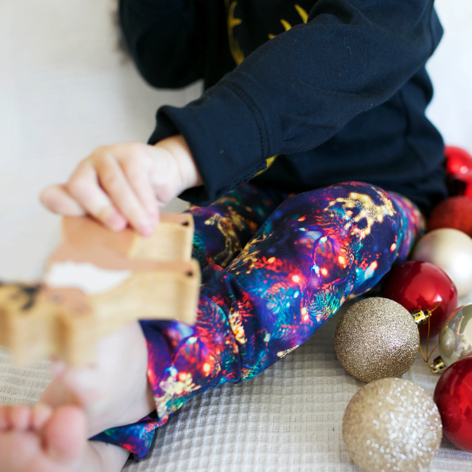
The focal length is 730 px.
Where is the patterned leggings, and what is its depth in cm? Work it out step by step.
Pixel: (267, 285)
Edges: (95, 436), (378, 189)
Size in the image = sqrt((378 - 95)**2 + (436 - 189)**2) = 376 px
Physical size ~ 26.4 cm
Depth = focal length * physical size / size in the image = 730 * 26.4 / 376 = 51.3 cm
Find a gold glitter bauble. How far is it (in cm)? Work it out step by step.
Pixel: (376, 339)
Edges: (335, 348), (417, 330)
Size in the image = sqrt((417 - 335)**2 + (348 - 330)**2) = 84 px
Physical size ~ 6.0 cm
Depth = focal length * physical size / size in the image = 730 * 6.0 / 84 = 52.1 cm
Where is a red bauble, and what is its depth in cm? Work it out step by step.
Pixel: (422, 291)
Edges: (391, 269), (450, 312)
Size in the image = sqrt((450 - 391)**2 + (312 - 269)**2) = 73 px
Physical size ~ 5.8 cm
Depth = focal length * physical size / size in the image = 730 * 5.8 / 73 = 58.0 cm
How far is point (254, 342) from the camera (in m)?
0.482
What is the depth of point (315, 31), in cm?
52.2
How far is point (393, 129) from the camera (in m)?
0.661
